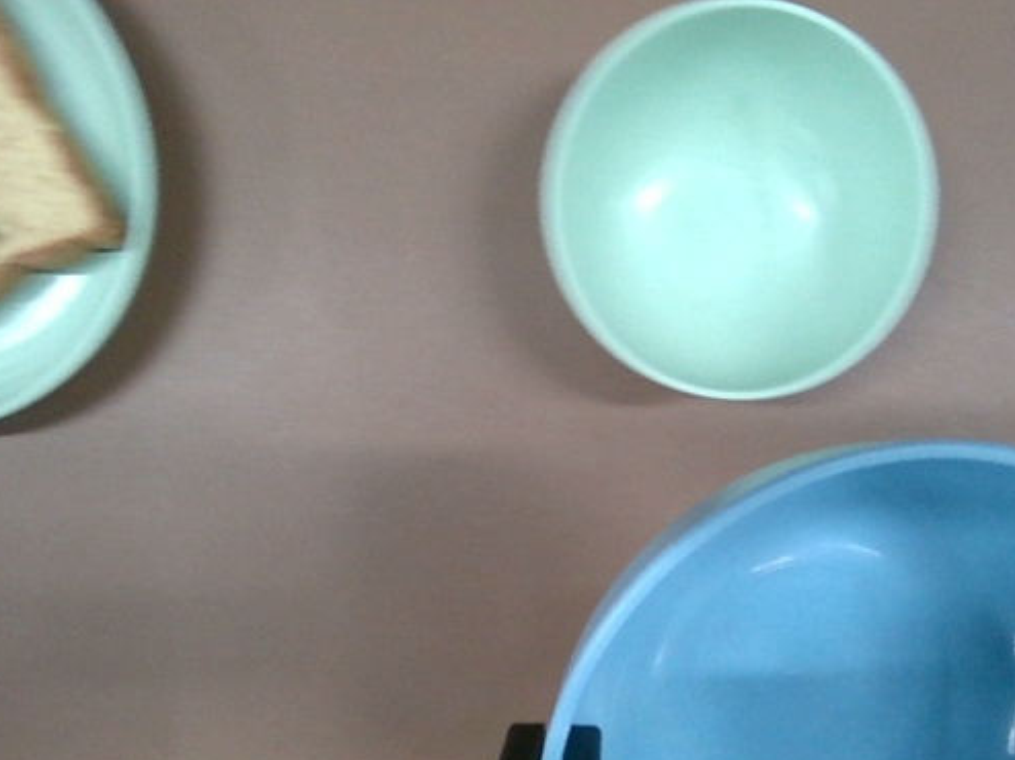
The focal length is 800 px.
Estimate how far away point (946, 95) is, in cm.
32.6
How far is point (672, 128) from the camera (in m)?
0.301
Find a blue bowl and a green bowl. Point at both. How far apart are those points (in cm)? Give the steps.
Blue bowl: pixel (921, 666), depth ≈ 19.2 cm
Green bowl: pixel (740, 173), depth ≈ 31.4 cm
Offset across the image ≈ 17.1 cm
Depth offset = 31.4 − 19.2 = 12.2 cm
Distance = √(offset across the image² + depth offset²) = √(17.1² + 12.2²) = 21.0 cm
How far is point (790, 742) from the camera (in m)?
0.196
